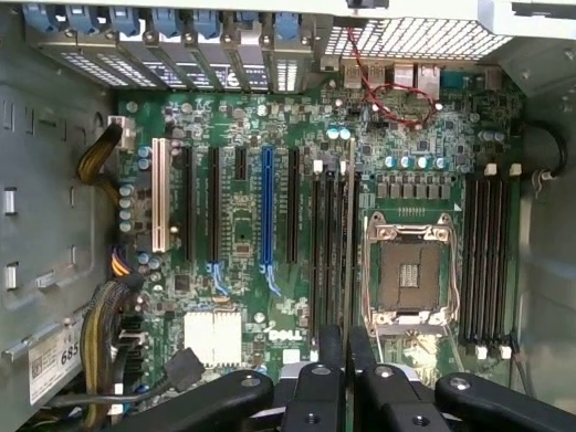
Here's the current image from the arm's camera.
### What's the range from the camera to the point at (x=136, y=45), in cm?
23.9

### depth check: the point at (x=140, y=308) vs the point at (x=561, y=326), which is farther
point at (x=140, y=308)

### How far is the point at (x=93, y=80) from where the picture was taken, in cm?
31.0

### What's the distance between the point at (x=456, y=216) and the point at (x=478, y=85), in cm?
10.6

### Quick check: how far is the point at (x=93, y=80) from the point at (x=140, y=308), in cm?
17.6

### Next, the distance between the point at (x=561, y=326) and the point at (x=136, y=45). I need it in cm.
33.6

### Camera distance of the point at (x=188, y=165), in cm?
34.0

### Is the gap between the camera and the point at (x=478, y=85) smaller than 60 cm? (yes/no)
yes

